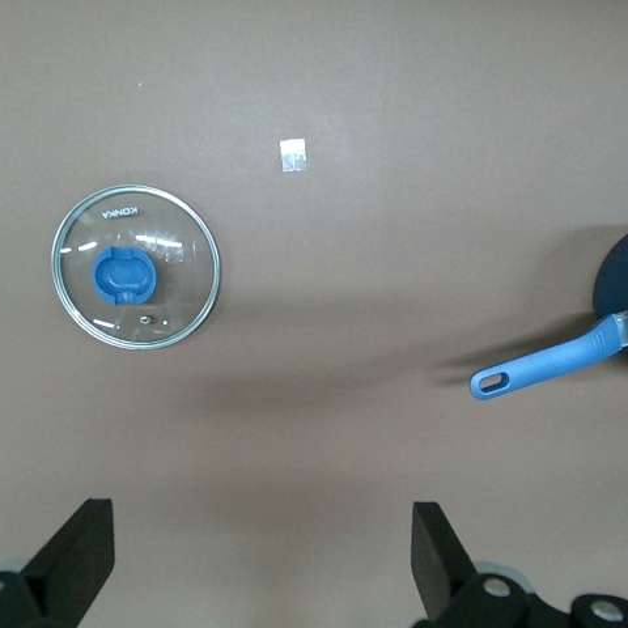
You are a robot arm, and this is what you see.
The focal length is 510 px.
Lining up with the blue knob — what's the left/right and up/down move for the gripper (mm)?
143 mm left and 82 mm up

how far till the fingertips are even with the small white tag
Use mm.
358 mm

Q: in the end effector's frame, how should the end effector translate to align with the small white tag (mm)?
6 mm right and 194 mm up

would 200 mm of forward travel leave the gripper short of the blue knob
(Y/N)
Y

